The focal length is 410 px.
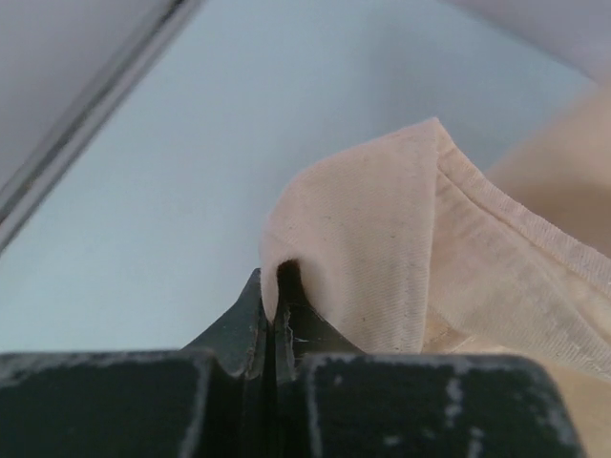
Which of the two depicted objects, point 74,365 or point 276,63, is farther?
point 276,63

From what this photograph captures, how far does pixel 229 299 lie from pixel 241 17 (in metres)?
0.23

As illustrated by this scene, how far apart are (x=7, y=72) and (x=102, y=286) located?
6.54 inches

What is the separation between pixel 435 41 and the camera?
1.122 feet

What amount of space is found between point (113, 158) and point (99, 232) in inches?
2.23

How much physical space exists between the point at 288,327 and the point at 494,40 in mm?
348

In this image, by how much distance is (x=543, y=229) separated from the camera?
195 millimetres

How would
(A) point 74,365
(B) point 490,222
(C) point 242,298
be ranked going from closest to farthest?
(A) point 74,365 < (C) point 242,298 < (B) point 490,222

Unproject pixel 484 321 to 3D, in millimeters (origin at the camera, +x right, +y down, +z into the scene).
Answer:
(85, 44, 201)

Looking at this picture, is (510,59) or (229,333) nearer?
(229,333)

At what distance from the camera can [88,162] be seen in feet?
0.96

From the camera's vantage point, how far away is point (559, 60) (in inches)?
13.41

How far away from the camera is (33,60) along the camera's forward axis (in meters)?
0.29

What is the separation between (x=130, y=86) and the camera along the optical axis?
0.31 m

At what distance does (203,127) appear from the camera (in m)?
0.31

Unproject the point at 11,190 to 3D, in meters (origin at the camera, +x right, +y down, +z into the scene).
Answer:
(-0.227, -0.030, 0.299)

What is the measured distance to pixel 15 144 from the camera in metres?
0.31
